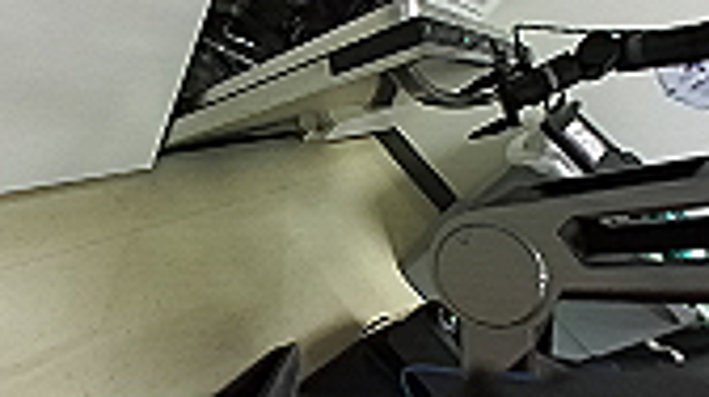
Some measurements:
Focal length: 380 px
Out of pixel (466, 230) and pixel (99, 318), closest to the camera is pixel (466, 230).
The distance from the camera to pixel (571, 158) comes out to 1118mm.
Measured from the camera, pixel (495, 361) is 412mm away.
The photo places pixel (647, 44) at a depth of 654mm.
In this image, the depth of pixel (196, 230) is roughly 1017mm.
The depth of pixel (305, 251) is 1193mm.
